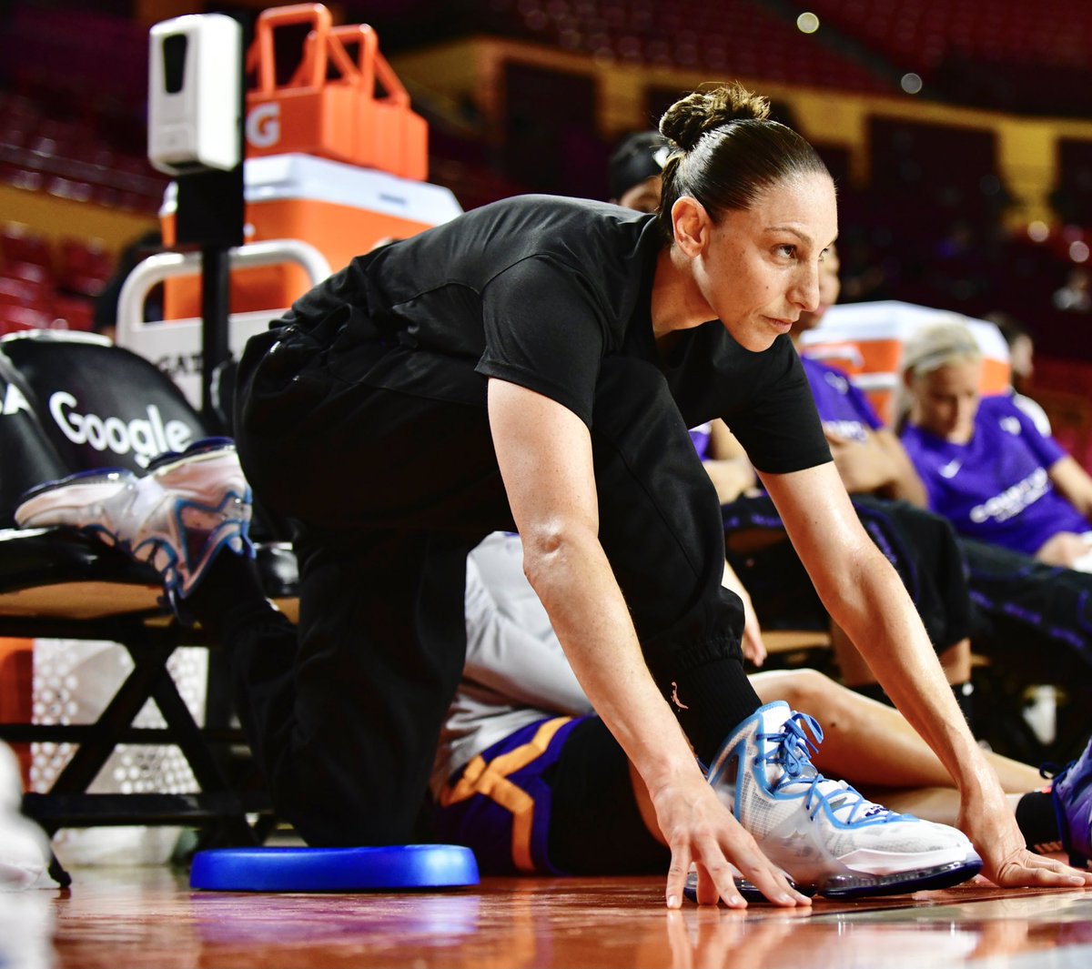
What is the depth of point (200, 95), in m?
5.176
